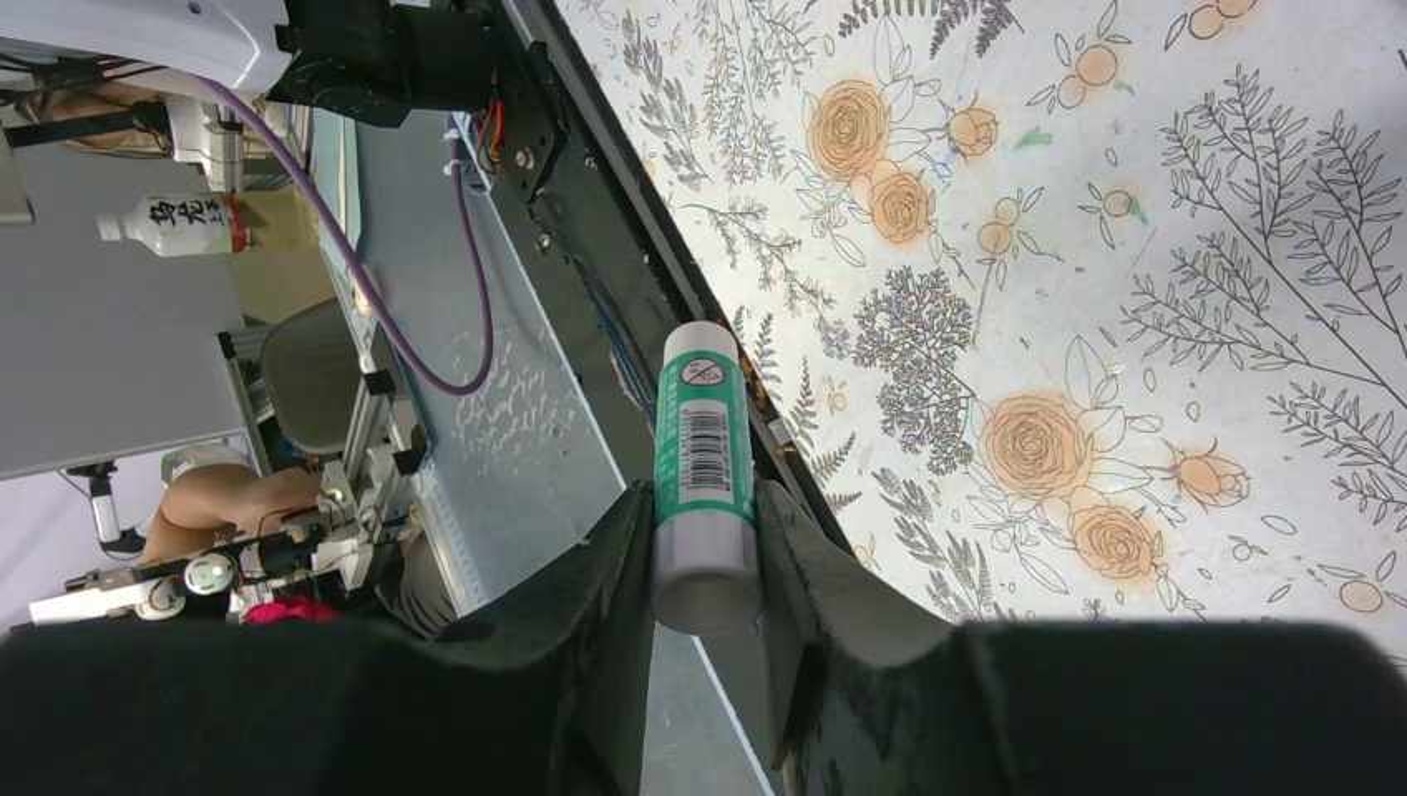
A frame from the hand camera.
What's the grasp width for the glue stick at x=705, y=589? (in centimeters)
1.8 cm

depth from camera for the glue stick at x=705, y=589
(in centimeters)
11.8 cm

